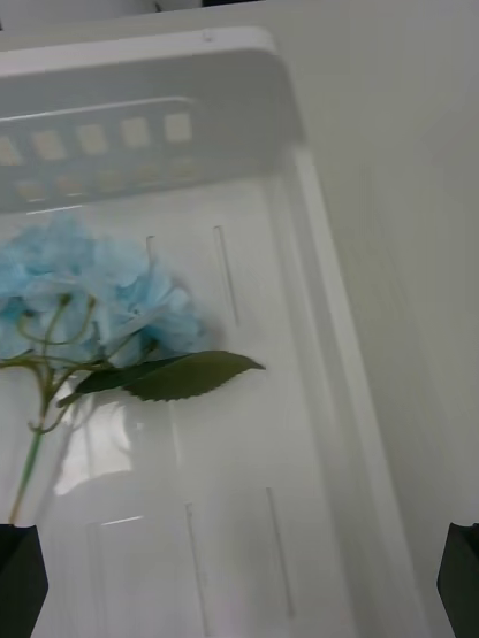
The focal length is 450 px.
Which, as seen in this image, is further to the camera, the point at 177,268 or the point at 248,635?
the point at 177,268

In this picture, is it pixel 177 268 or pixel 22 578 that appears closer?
pixel 22 578

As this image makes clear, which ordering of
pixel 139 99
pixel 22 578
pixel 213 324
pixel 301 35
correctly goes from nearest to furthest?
pixel 22 578
pixel 139 99
pixel 213 324
pixel 301 35

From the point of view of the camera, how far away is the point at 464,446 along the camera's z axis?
30.3 centimetres

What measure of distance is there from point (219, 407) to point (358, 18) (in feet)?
1.15

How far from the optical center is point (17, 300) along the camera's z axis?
0.25m

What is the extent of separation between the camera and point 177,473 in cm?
28.8

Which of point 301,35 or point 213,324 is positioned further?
point 301,35

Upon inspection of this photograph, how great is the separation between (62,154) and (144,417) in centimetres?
17.4

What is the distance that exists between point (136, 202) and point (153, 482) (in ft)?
0.64

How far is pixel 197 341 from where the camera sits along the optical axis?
0.30 meters

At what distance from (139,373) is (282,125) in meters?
0.18

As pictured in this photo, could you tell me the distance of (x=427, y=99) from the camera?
0.37m

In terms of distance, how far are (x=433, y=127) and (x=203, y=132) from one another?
20.0 cm

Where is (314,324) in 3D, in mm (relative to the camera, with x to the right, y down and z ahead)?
(51, 4, 305)

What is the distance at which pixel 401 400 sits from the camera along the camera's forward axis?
0.31 metres

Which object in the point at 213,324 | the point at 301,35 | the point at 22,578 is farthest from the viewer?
the point at 301,35

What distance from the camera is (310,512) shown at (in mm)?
283

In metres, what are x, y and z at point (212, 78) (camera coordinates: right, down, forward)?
(-0.015, -0.130, 0.240)

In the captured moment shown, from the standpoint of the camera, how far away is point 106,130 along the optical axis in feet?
0.87

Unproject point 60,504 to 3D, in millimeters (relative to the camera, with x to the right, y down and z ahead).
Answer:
(-111, 115, 281)

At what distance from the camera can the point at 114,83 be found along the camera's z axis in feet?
0.76

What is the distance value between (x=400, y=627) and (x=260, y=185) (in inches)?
11.58
